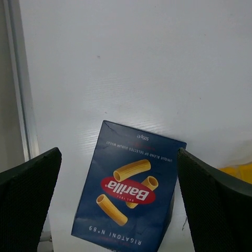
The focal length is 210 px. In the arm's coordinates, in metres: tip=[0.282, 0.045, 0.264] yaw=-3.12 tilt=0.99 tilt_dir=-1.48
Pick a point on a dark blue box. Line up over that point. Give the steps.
Dark blue box: at (128, 194)
Going straight down, the gripper lands at: (134, 150)
Gap right in the picture ~ -0.009 m
Gap up in the picture ~ -0.068 m
Picture right, in the arm's axes = (cos(yaw), sin(yaw)) = (cos(-3.12), sin(-3.12)) = (-1.000, -0.022)
Picture up, in the arm's axes = (-sin(yaw), cos(yaw)) = (0.022, -1.000)
Move = gap right * picture right + gap up * picture up = -0.009 * (-1.000, -0.022) + (-0.068) * (0.022, -1.000) = (0.008, 0.068) m
New position = tip + move = (0.282, 0.045) + (0.008, 0.068) = (0.290, 0.113) m
Length of the move = sqrt(0.008**2 + 0.068**2) = 0.068 m
Lined up before the move (within 0.02 m)? 0.068 >= 0.02, so no
